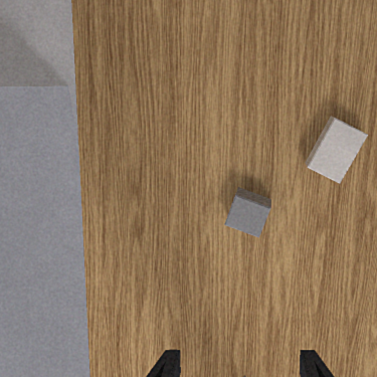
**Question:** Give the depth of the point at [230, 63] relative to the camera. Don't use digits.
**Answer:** Forty-one centimetres

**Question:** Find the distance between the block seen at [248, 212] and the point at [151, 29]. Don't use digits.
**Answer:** Twenty-one centimetres

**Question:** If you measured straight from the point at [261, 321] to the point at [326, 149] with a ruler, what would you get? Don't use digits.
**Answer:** Twenty-two centimetres

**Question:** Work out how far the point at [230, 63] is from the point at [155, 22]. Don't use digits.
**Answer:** Nine centimetres

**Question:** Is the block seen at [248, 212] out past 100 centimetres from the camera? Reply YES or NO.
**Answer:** NO

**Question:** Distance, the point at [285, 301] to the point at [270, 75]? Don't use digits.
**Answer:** Twenty-five centimetres

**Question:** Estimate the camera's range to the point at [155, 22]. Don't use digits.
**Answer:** Forty-one centimetres

